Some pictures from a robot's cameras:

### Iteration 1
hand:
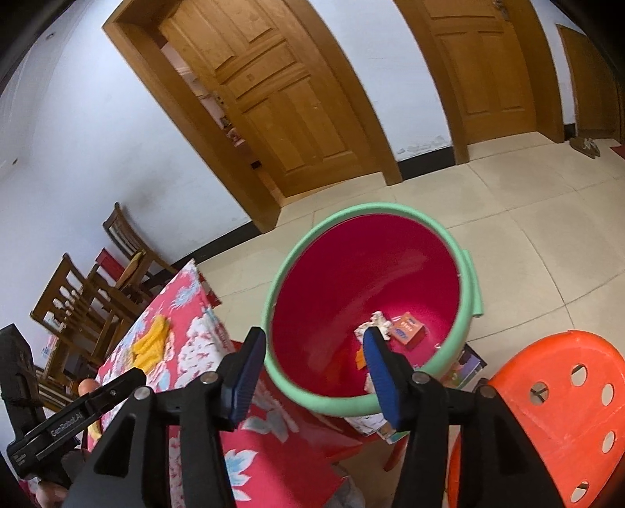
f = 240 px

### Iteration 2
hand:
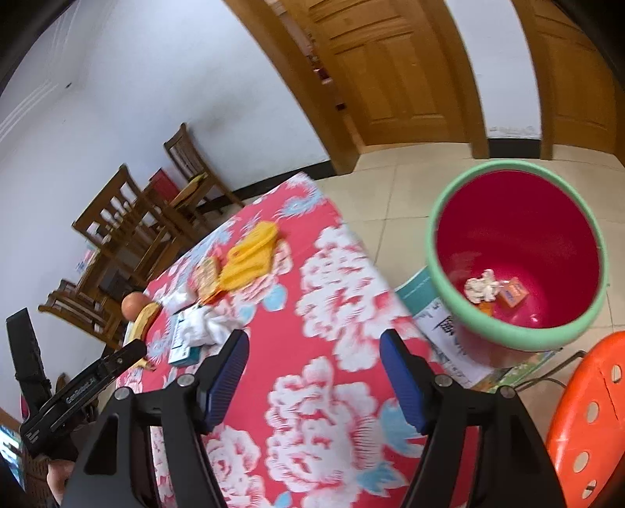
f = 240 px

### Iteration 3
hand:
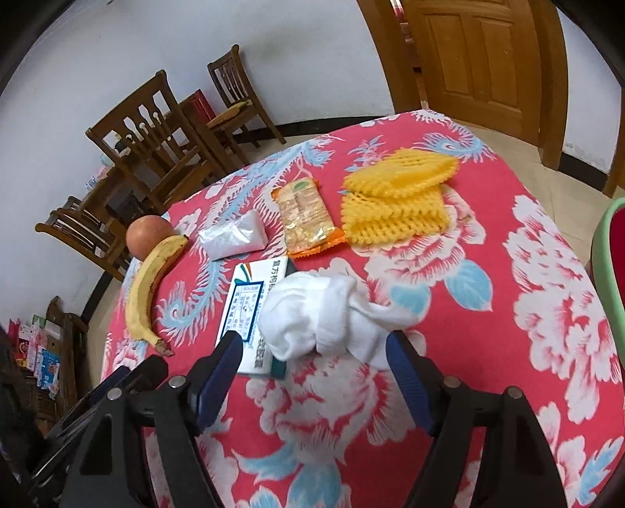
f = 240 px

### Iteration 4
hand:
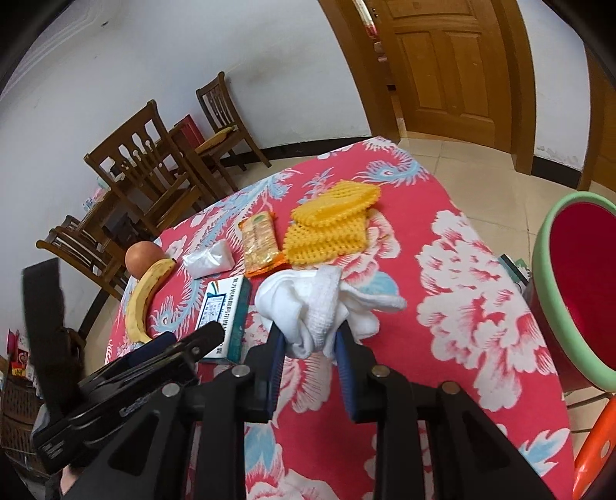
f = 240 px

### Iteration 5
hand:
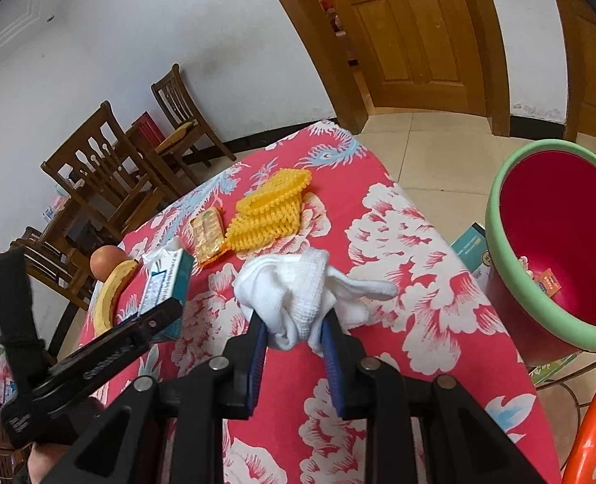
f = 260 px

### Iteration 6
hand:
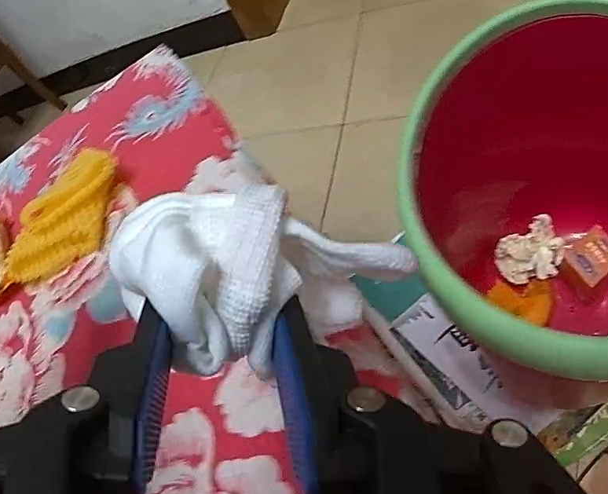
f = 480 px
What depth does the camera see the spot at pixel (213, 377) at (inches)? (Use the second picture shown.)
It's about 3.0 inches away.
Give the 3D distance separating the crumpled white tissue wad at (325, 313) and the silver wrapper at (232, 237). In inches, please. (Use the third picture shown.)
5.4 inches or so.
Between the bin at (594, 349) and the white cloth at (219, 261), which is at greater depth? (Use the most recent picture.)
The bin is the more distant one.
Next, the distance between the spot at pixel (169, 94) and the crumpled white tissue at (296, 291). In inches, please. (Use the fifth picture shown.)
I get 81.2 inches.
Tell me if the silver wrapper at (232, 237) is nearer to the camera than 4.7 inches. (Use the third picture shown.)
no
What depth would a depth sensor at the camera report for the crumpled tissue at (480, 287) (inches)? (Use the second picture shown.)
It's 14.3 inches away.
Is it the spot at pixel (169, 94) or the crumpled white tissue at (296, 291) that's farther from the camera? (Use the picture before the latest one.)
I'd go with the spot at pixel (169, 94).
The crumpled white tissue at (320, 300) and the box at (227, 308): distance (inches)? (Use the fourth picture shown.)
Looks like 5.3 inches.
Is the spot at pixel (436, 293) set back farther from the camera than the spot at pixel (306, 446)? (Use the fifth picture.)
yes
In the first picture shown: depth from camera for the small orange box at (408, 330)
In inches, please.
Roughly 15.0 inches.
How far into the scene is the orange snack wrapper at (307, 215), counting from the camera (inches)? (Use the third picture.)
It's roughly 7.7 inches from the lens.
